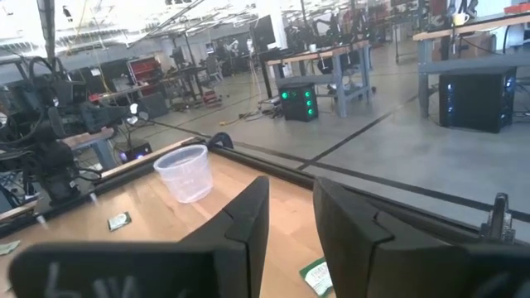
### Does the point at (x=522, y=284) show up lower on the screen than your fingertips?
yes

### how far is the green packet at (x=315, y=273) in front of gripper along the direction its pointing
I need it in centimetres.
13.1

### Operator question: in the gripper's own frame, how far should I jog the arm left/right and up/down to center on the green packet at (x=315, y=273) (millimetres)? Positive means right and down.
+46, +177

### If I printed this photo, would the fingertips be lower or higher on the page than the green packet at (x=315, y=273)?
higher

